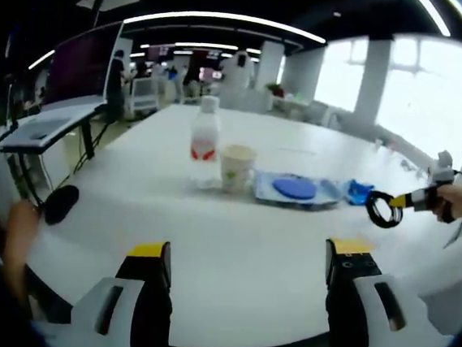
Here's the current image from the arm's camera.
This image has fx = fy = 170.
the cup at column 238, row 158 measured length (m) = 0.096
the bottle at column 205, row 125 est. width (m) = 0.048
more remote of the cup at column 238, row 158 and the bottle at column 205, row 125 = cup
width of the cup at column 238, row 158 (m) = 0.059
